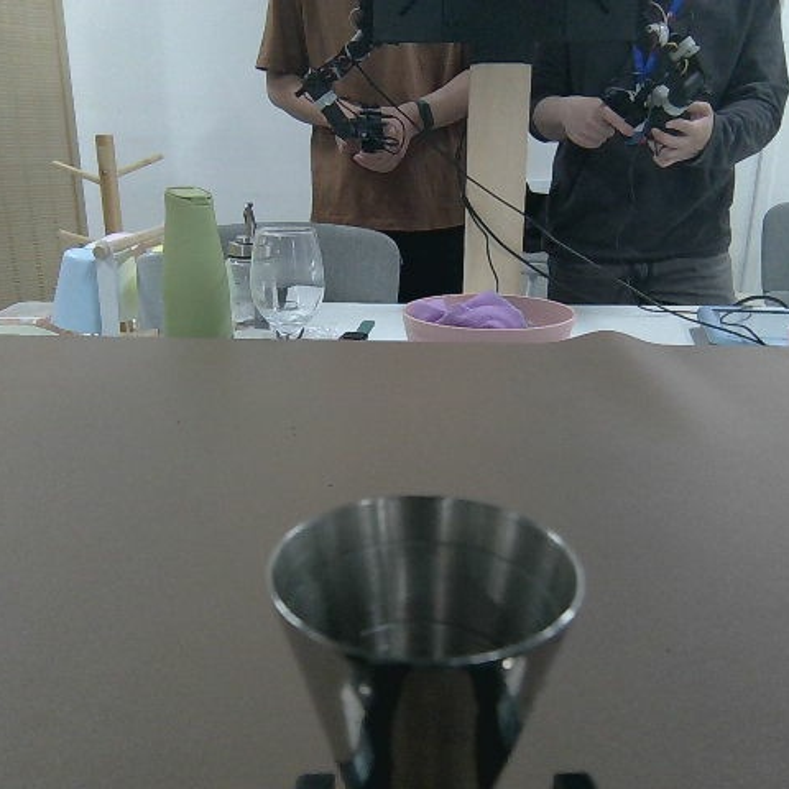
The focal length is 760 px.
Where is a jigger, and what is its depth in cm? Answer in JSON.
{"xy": [426, 607], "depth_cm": 13.9}
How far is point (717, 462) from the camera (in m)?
0.444
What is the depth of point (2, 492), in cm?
40.6
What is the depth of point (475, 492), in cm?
40.6
